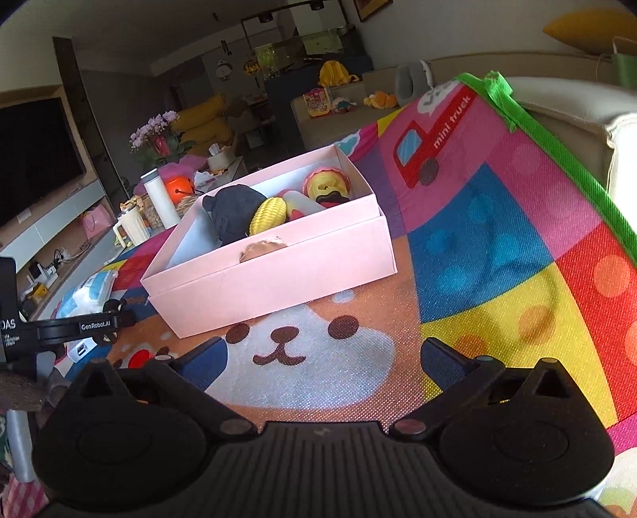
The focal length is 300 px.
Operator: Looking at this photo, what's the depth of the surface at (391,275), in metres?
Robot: 0.230
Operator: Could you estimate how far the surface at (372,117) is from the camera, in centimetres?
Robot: 144.7
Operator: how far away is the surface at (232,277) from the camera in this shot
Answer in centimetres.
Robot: 21.4
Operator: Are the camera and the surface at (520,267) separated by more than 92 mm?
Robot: Yes
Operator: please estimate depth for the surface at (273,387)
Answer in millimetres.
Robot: 178
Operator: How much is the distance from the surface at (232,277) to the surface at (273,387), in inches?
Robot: 3.4
